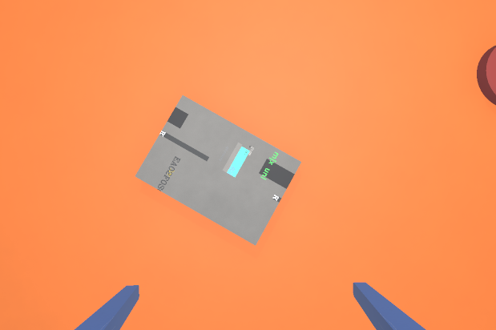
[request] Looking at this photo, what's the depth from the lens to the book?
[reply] The camera is 16.3 inches from the book.
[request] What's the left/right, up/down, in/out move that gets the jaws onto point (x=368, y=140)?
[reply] Looks like 6.4 inches right, 2.8 inches up and 11.0 inches forward.
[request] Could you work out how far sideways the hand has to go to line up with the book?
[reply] My estimate is 1.2 inches left.
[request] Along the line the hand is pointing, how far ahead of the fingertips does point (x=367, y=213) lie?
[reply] Roughly 10.8 inches.
